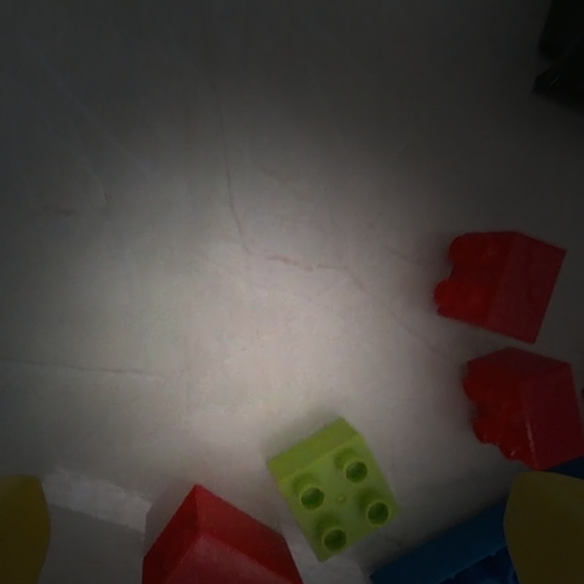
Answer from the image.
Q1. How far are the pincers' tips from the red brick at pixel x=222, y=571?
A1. 86 mm

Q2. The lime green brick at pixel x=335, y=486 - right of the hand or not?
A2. Yes

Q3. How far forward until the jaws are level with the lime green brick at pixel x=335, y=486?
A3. 66 mm

